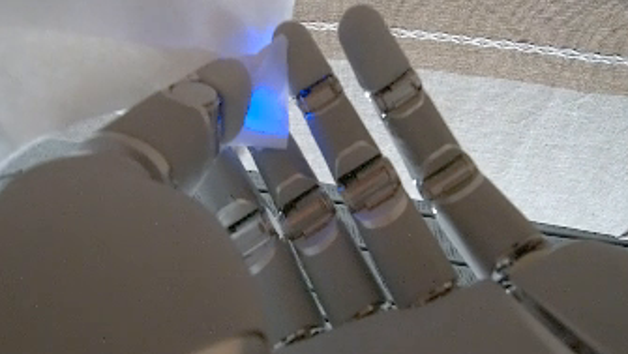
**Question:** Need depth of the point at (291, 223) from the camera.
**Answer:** 0.116 meters or so.

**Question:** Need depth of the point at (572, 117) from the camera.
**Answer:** 0.688 meters or so.

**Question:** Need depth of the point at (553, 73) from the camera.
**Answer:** 0.644 meters or so.

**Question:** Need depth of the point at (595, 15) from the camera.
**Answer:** 0.578 meters or so.

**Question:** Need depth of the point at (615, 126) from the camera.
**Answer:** 0.686 meters or so.

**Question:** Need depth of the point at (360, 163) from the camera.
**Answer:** 0.118 meters or so.

